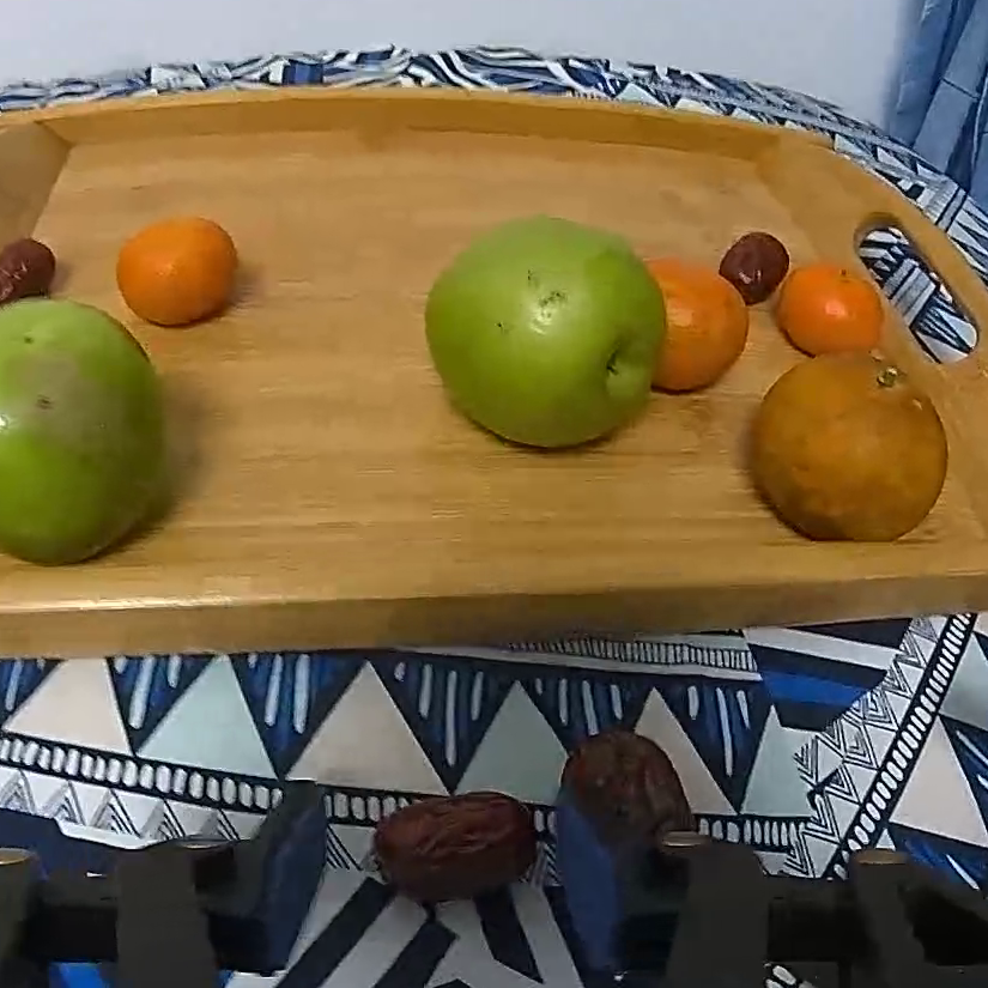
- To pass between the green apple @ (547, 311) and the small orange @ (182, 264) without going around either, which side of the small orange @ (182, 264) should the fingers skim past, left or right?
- Right.
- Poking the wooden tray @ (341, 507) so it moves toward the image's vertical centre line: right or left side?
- Left.
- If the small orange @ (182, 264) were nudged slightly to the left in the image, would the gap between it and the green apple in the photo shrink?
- No.
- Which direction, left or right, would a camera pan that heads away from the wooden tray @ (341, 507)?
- Right.
